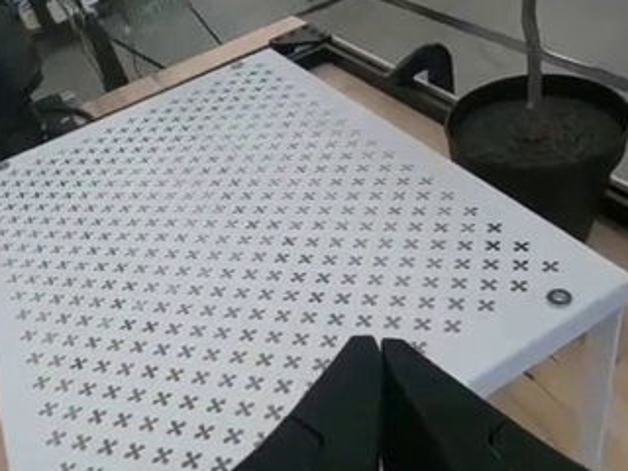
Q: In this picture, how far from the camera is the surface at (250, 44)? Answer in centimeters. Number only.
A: 86.7
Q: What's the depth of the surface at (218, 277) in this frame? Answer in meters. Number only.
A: 0.283
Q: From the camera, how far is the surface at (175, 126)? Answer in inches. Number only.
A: 15.8
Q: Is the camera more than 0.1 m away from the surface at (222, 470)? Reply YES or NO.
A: YES
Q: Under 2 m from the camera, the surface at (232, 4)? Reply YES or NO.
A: NO
